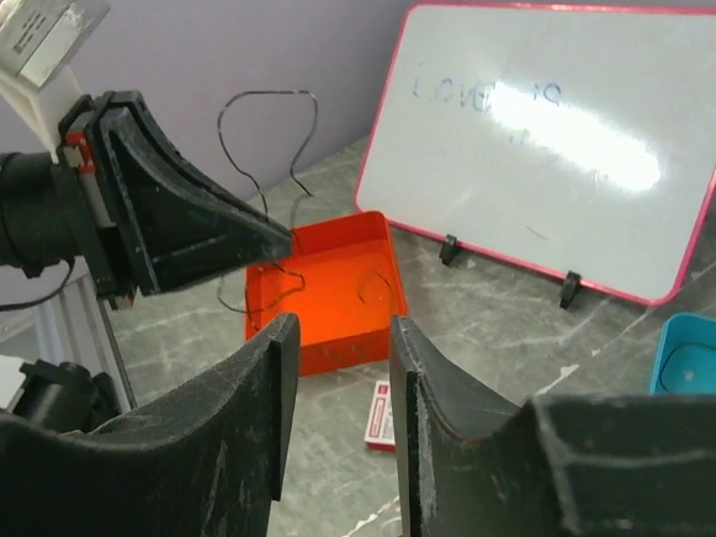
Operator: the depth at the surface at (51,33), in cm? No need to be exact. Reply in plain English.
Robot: The surface at (51,33) sits 21 centimeters from the camera.
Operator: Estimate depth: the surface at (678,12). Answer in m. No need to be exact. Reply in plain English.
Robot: The surface at (678,12) sits 0.53 meters from the camera.
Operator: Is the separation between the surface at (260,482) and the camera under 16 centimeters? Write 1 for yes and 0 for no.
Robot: 1
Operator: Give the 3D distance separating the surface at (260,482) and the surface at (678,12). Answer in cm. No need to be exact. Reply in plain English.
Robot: The surface at (260,482) and the surface at (678,12) are 63 centimeters apart.
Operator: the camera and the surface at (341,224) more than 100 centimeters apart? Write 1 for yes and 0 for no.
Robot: 0
